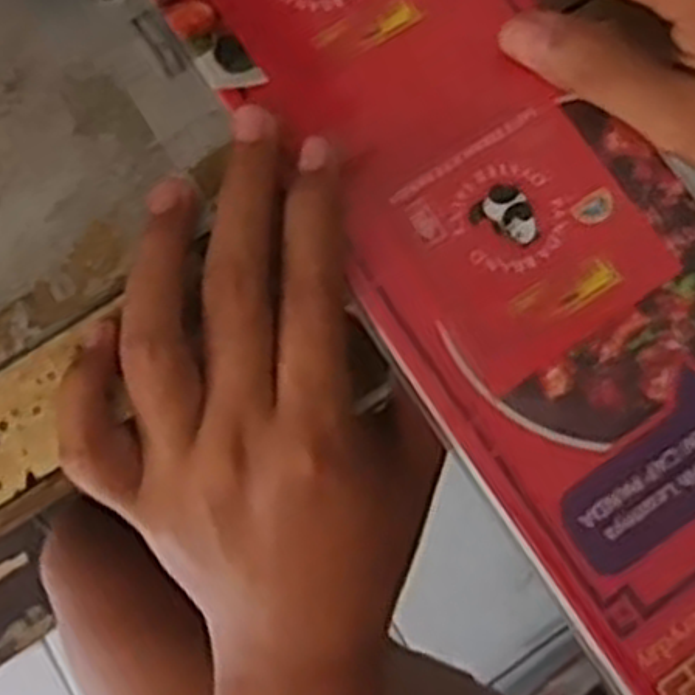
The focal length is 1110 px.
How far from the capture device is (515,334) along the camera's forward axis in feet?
1.087

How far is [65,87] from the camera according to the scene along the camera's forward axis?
14.06 inches

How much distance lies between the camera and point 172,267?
333 mm

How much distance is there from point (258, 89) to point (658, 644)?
0.203 m

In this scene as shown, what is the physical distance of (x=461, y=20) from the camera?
0.354 meters

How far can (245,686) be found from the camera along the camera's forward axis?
1.223 feet

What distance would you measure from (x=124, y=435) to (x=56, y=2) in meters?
0.143

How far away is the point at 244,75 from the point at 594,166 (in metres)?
0.115

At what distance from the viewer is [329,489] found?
0.337 meters

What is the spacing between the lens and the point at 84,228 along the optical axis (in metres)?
0.349

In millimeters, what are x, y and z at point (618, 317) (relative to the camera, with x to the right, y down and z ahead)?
(82, -9, 332)

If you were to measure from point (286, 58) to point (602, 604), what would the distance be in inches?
7.52

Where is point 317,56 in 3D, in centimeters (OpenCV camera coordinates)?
(-1.0, -9.4, 35.3)

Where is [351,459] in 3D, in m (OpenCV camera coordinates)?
(0.002, 0.033, 0.342)

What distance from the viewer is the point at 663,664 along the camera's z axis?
31.0 centimetres

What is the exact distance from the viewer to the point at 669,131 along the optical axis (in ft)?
1.084

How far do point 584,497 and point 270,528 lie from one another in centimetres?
9.2

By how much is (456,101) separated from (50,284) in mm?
137
